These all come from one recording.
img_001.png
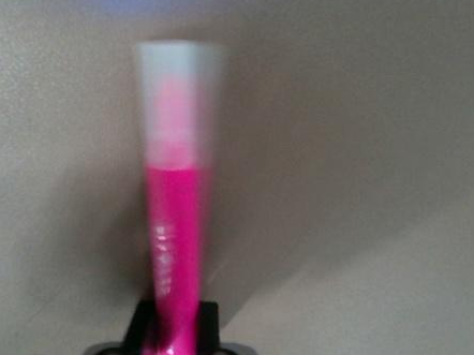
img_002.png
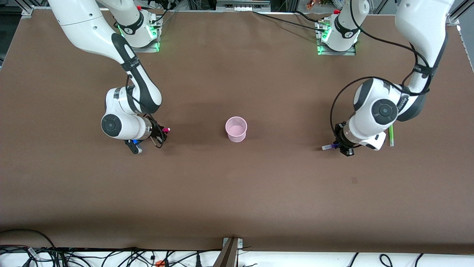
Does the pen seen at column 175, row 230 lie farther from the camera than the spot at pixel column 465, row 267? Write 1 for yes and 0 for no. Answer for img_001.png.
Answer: 0
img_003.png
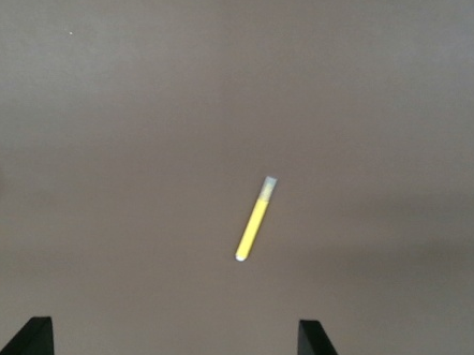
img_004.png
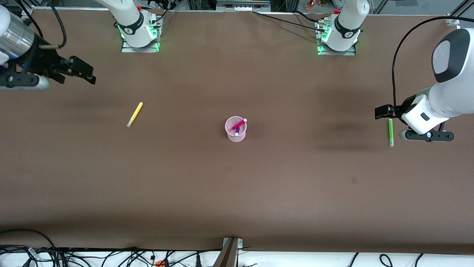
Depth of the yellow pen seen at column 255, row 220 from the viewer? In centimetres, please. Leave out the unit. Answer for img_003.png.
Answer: 61.1
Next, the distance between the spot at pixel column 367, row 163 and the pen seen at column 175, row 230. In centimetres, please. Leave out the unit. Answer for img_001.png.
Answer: 7.1
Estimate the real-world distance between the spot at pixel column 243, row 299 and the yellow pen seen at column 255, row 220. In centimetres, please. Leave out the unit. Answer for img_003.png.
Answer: 13.0
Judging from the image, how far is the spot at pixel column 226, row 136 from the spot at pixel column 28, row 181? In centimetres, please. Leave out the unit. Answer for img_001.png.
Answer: 6.5
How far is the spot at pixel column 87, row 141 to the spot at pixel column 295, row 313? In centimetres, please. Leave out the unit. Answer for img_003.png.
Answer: 40.8
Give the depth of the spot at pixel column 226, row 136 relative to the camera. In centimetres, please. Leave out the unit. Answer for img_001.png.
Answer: 13.5
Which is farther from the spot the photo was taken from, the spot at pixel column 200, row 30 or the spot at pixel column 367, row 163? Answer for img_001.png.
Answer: spot at pixel column 367, row 163
